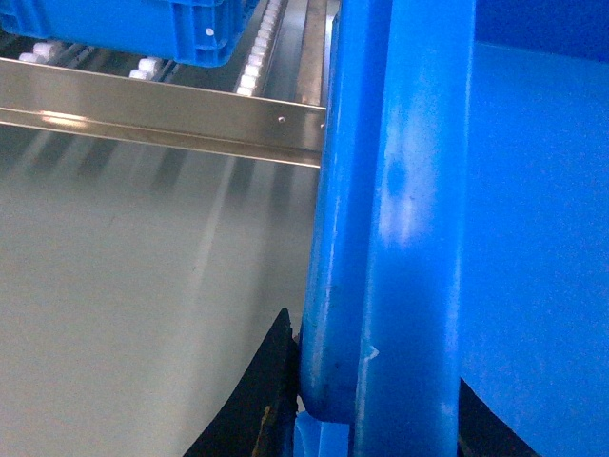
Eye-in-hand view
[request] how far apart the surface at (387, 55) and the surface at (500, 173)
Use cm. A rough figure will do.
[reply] Approx. 19 cm
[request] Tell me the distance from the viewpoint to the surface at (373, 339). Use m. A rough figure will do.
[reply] Approx. 0.06 m
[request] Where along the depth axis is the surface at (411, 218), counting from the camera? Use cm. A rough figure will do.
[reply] Approx. 6 cm
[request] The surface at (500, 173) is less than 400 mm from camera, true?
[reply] Yes
